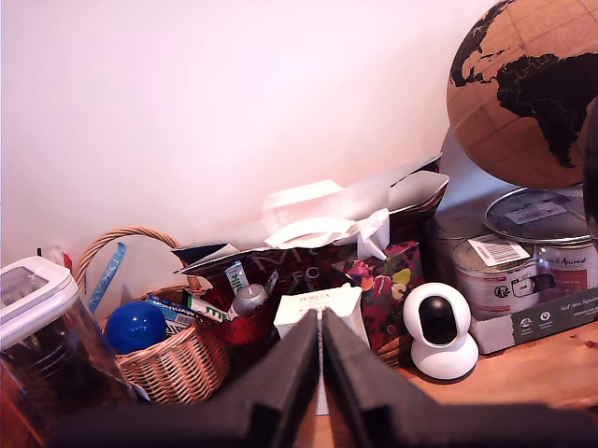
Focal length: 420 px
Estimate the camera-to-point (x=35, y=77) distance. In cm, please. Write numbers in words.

Fifty-three centimetres

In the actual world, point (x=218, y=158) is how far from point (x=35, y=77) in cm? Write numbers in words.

Twenty-four centimetres

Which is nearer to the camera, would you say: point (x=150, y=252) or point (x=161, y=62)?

Point (x=161, y=62)

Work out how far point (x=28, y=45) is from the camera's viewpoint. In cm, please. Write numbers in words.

Fifty-one centimetres

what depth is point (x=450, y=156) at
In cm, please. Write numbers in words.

Fifty-eight centimetres

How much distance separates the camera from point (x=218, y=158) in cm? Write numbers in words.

Fifty-eight centimetres

